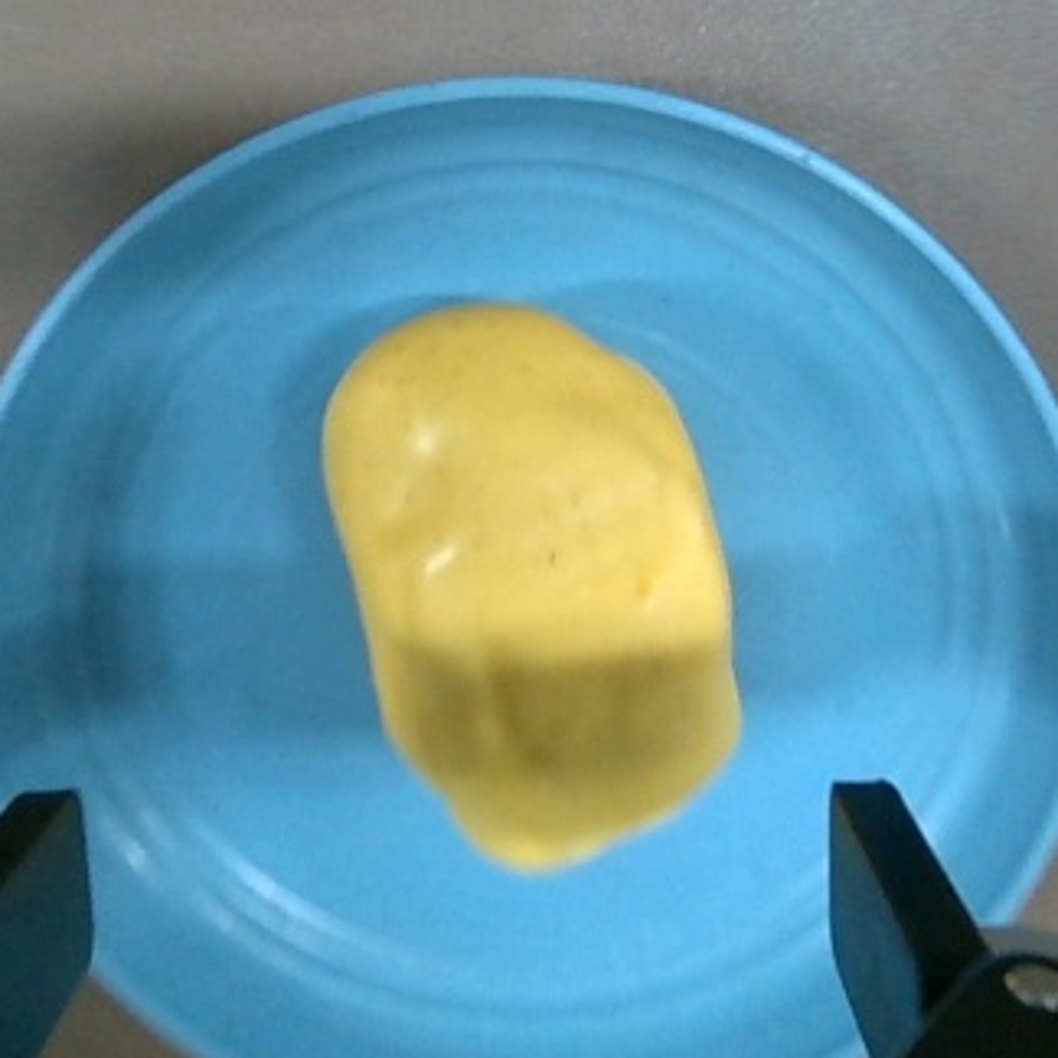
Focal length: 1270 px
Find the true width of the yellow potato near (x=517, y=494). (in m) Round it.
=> 0.05 meters
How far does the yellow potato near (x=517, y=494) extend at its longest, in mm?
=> 87 millimeters
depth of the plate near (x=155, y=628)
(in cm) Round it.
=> 23 centimeters
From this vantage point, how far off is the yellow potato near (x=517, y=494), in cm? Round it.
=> 18 centimeters
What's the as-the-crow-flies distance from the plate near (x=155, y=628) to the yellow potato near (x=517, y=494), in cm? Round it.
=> 9 centimeters
